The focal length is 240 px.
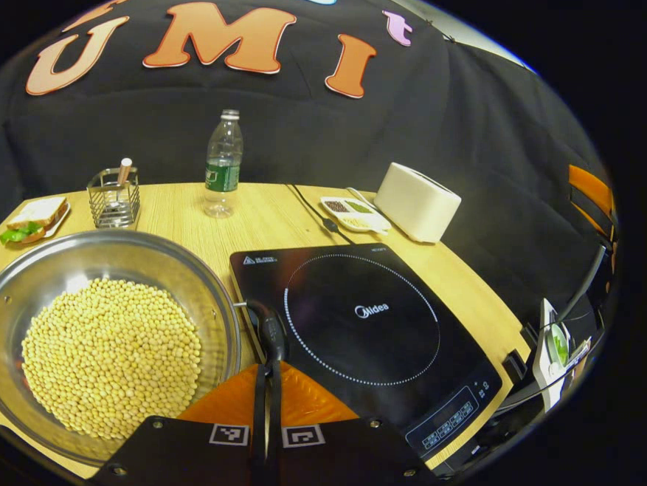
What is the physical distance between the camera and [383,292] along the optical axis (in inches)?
11.26

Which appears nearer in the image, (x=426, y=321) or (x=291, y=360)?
(x=291, y=360)

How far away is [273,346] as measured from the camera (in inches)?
6.11

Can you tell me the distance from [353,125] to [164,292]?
70.3cm

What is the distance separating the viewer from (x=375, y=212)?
0.604 meters

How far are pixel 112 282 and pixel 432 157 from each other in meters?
1.053

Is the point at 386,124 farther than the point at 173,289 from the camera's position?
Yes

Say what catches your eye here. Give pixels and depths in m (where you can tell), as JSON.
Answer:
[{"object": "black induction cooktop", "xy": [383, 355], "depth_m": 0.201}, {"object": "steel pot", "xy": [12, 310]}, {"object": "water bottle", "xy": [222, 166]}, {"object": "sandwich", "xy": [35, 218]}, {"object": "dark utensil", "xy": [330, 225], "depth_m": 0.473}, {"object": "wire holder", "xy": [114, 201]}]

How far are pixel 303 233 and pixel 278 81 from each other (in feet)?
1.586

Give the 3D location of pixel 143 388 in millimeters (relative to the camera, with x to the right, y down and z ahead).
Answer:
(-140, 140, 116)

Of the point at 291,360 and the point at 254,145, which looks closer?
the point at 291,360

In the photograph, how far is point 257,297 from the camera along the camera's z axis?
0.217 m

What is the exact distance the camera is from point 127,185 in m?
0.255

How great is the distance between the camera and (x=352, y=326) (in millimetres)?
223

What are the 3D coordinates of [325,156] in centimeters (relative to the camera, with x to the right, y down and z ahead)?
(1.9, -29.7, 68.3)

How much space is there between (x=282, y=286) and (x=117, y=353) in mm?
189

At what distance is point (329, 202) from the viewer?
1.914 ft

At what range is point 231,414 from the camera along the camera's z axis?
0.068m
